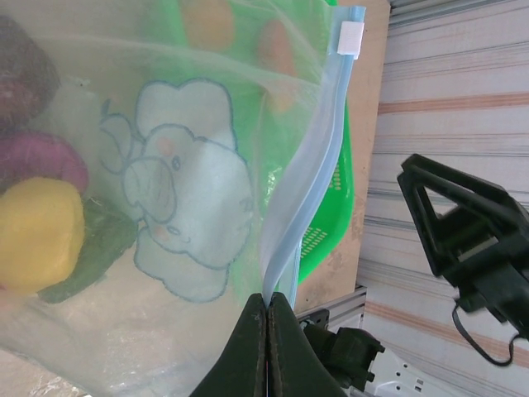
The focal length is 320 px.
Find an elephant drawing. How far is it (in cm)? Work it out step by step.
Position in the image: (177, 171)
Edges: (120, 206), (248, 174)
Size in the image = √((248 − 120)² + (206 − 174)²) = 132 px
Real size ≈ 11.0 cm
Distance from the camera = focal length × real size / size in the image = 320 × 11.0 / 132 = 26.7 cm
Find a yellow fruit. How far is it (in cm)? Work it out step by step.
Position in the image: (41, 210)
Edges: (42, 178), (42, 289)
Size in the image = 289 − 178 = 111 px
Real size ≈ 7.2 cm
Distance from the camera = focal length × real size / size in the image = 320 × 7.2 / 111 = 20.8 cm
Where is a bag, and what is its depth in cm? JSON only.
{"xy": [171, 128], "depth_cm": 26.4}
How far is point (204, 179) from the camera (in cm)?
25.7
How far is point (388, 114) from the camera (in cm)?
83.5
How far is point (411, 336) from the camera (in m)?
0.774
